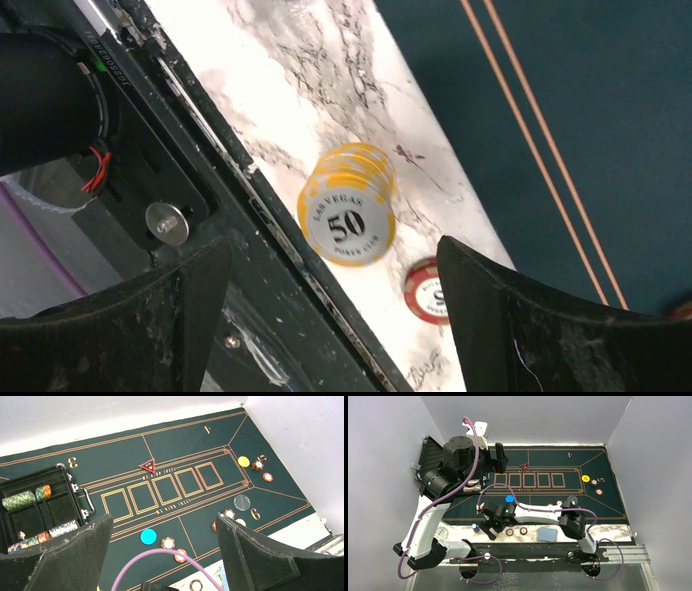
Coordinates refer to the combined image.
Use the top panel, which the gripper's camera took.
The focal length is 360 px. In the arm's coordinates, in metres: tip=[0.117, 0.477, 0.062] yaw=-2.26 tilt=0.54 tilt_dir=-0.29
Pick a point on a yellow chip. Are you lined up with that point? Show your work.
Yellow chip: at (346, 217)
Spot straight below the gripper: (335, 243)
Gap right in the image ≈ 0.006 m
Gap up in the image ≈ 0.014 m
Image right, in the arm's axes = (cos(yaw), sin(yaw)) = (cos(-2.26), sin(-2.26)) = (-0.636, -0.772)
Image up, in the arm's axes = (-sin(yaw), cos(yaw)) = (0.772, -0.636)
Move = gap right · image right + gap up · image up = 0.006 · (-0.636, -0.772) + 0.014 · (0.772, -0.636) = (0.007, -0.014) m
Goal = tip + move = (0.117, 0.477) + (0.007, -0.014) = (0.124, 0.463) m
Length of the move = √(0.007² + (-0.014)²) = 0.016 m
Lined up (within 0.02 m)? 0.016 < 0.02, so yes
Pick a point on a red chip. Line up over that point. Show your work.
Red chip: at (427, 290)
Spot straight below the gripper: (335, 243)
Gap right in the image ≈ 0.040 m
Gap up in the image ≈ -0.047 m
Image right, in the arm's axes = (cos(yaw), sin(yaw)) = (cos(-2.26), sin(-2.26)) = (-0.636, -0.772)
Image up, in the arm's axes = (-sin(yaw), cos(yaw)) = (0.772, -0.636)
Move = gap right · image right + gap up · image up = 0.040 · (-0.636, -0.772) + (-0.047) · (0.772, -0.636) = (-0.062, -0.001) m
Goal = tip + move = (0.117, 0.477) + (-0.062, -0.001) = (0.055, 0.476) m
Length of the move = √((-0.062)² + (-0.001)²) = 0.062 m
Lined up before moving (within 0.02 m)? 0.062 ≥ 0.02, so no
